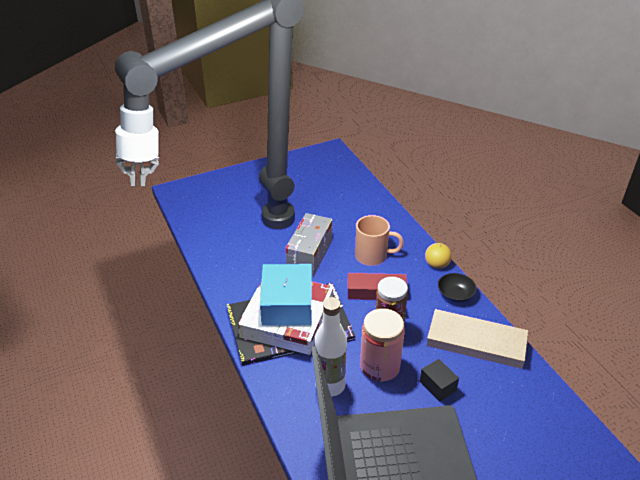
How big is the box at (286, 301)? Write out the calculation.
Physical size ≈ 13.1 cm
Endpoints: (286, 264), (286, 324)
Size in pixels = 324 - 264 = 60 px
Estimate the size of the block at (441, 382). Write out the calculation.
Physical size ≈ 7.2 cm
Endpoints: (425, 366), (452, 393)
Size in pixels = √((452 - 425)² + (393 - 366)²) = 38 px
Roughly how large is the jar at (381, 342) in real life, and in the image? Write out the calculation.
Physical size ≈ 14.5 cm
Endpoints: (379, 380), (384, 309)
Size in pixels = √((384 - 379)² + (380 - 309)²) = 71 px
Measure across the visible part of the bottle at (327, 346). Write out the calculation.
Physical size ≈ 5.5 cm
Endpoints: (316, 346), (346, 346)
Size in pixels = 346 - 316 = 30 px
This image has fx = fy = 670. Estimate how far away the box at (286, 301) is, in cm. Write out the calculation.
Distance from the camera = focal length × physical size / size in pixels = 670 × 13.1 / 60 = 146.3 cm
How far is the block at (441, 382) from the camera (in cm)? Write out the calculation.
Distance from the camera = focal length × physical size / size in pixels = 670 × 7.2 / 38 = 126.9 cm
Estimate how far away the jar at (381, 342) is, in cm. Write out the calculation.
Distance from the camera = focal length × physical size / size in pixels = 670 × 14.5 / 71 = 136.8 cm
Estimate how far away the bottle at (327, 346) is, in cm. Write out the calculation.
Distance from the camera = focal length × physical size / size in pixels = 670 × 5.5 / 30 = 122.8 cm
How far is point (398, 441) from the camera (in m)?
1.22
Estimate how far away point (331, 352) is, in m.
1.23
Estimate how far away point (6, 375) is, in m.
2.35
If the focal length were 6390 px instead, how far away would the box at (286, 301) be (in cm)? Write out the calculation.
Distance from the camera = focal length × physical size / size in pixels = 6390 × 13.1 / 60 = 1395.2 cm
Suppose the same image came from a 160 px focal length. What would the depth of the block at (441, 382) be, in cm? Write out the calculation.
Distance from the camera = focal length × physical size / size in pixels = 160 × 7.2 / 38 = 30.3 cm
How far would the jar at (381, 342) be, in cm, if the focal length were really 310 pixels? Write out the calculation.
Distance from the camera = focal length × physical size / size in pixels = 310 × 14.5 / 71 = 63.3 cm
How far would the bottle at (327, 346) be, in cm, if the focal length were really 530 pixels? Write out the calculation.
Distance from the camera = focal length × physical size / size in pixels = 530 × 5.5 / 30 = 97.2 cm
